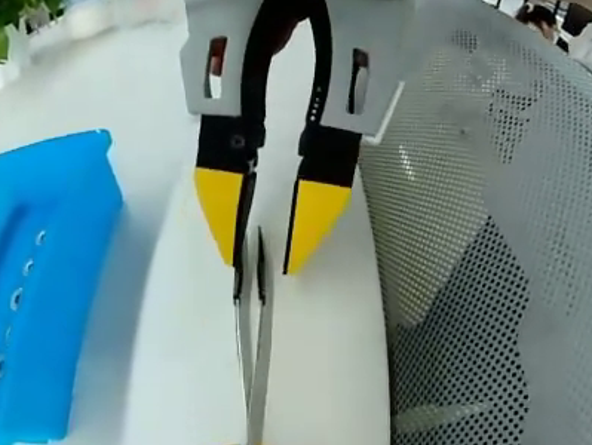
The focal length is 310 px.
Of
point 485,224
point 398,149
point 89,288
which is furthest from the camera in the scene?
point 398,149

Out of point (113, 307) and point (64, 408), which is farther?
point (113, 307)

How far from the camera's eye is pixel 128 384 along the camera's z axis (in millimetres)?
116

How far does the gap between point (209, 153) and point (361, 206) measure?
11.2 centimetres

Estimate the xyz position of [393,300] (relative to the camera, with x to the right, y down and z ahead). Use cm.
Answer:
(6.0, 4.4, 17.8)

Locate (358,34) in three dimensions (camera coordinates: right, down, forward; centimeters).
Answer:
(2.5, -7.1, 10.1)

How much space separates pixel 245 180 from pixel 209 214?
0.02 meters

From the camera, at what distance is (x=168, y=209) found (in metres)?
0.18

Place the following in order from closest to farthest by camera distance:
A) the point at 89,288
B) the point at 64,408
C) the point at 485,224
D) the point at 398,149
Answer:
the point at 64,408 → the point at 89,288 → the point at 485,224 → the point at 398,149

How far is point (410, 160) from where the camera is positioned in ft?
0.72

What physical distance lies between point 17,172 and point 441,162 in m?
0.29

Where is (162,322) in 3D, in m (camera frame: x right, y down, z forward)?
(-0.066, 0.048, 0.138)

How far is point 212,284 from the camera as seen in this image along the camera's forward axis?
15.5cm

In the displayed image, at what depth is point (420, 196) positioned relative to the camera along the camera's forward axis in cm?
20.5

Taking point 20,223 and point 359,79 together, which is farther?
point 20,223

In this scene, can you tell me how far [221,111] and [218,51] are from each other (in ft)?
0.09

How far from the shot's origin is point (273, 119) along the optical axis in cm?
25.9

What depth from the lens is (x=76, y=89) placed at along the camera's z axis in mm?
308

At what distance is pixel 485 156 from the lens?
0.17 meters

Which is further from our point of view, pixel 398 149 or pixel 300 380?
pixel 398 149

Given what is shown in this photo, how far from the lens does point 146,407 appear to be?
0.11 metres

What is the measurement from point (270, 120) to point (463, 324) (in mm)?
208

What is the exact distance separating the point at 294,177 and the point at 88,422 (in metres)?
0.19
